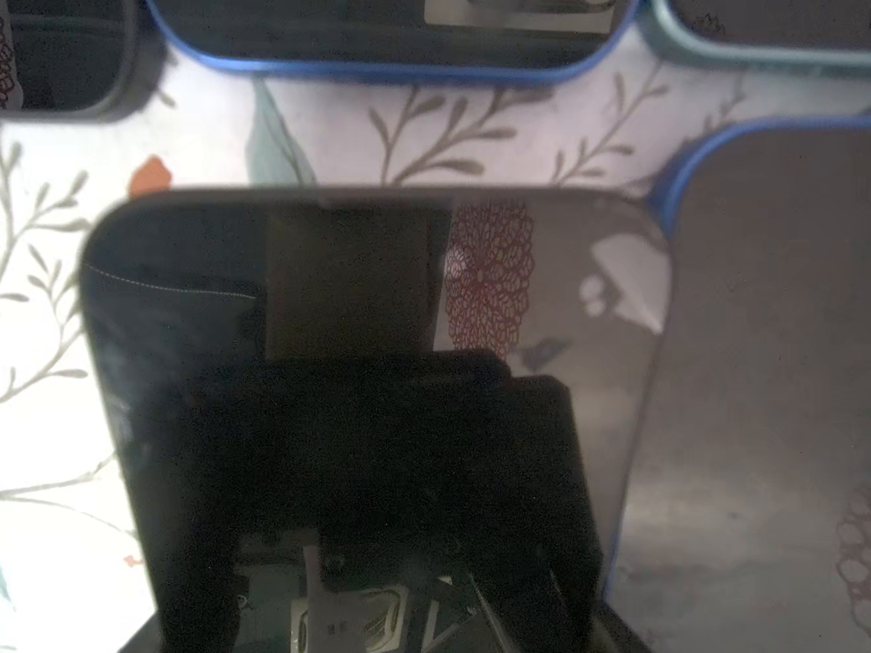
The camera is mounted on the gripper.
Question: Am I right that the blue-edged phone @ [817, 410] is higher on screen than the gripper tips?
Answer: yes

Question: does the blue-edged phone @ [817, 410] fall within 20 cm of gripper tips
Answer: yes

